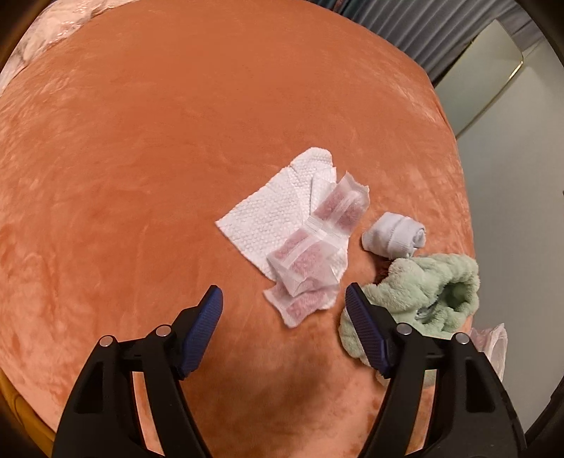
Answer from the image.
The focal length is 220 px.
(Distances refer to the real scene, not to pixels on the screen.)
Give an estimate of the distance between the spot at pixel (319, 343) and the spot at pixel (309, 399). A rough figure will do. 6 centimetres
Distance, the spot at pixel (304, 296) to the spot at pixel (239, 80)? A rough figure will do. 29 centimetres
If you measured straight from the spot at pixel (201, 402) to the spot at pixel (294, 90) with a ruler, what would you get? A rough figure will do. 40 centimetres
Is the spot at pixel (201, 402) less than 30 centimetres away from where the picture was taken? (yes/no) yes
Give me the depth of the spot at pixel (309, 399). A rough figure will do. 15 centimetres
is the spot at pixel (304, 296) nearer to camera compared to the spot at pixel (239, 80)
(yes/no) yes
